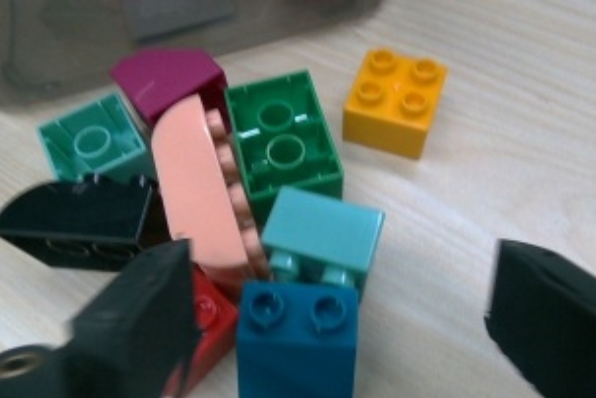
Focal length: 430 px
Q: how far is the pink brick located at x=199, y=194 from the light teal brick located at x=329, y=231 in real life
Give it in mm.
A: 40
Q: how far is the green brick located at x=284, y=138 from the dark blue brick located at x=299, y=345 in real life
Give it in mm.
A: 71
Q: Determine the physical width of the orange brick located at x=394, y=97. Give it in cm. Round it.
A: 3
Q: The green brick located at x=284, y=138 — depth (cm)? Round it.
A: 15
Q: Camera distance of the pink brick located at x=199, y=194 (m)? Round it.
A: 0.13
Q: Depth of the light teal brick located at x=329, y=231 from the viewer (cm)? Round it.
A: 12
